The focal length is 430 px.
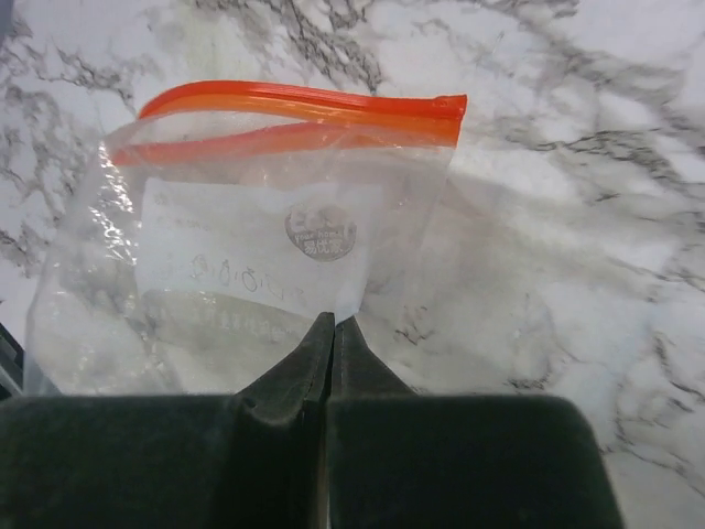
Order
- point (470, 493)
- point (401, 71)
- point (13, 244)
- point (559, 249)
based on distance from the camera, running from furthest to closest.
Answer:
point (13, 244), point (401, 71), point (559, 249), point (470, 493)

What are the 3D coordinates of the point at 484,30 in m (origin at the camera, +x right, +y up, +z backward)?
(0.059, 0.108, -0.196)

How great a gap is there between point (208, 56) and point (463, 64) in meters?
0.16

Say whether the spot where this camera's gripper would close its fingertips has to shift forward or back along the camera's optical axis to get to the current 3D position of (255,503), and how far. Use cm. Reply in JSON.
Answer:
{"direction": "back", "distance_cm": 10.4}

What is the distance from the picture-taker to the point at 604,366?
0.571 ft

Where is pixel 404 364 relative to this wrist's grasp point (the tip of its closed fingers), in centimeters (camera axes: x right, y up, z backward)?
(3.0, -2.8, -6.1)

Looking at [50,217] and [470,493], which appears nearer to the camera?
[470,493]

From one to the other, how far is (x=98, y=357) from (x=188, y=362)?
89mm

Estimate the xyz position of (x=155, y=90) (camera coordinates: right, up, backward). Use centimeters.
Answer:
(-13.4, 11.8, -28.8)

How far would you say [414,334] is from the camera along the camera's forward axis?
0.21 meters

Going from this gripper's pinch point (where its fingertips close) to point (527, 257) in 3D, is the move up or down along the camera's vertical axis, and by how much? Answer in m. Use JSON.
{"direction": "up", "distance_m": 0.024}

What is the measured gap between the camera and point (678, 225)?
0.538 feet

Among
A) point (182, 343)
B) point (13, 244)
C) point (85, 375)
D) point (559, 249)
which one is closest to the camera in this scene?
point (559, 249)

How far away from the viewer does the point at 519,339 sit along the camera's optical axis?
0.617 ft

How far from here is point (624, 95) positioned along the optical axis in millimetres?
172

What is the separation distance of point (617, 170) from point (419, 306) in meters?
0.10

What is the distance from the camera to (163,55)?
0.936 feet

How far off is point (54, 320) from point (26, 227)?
0.08 meters

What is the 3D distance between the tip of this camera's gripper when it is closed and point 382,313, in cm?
6.9

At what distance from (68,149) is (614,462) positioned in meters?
0.40

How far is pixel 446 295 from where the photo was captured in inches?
7.96

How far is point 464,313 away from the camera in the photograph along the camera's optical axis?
0.20m

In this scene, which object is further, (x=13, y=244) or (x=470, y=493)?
(x=13, y=244)

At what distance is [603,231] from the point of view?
17.5 centimetres

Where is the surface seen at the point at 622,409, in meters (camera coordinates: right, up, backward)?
(0.107, -0.057, -0.171)

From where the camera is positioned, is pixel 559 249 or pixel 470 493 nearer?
pixel 470 493

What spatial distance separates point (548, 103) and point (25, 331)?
407mm
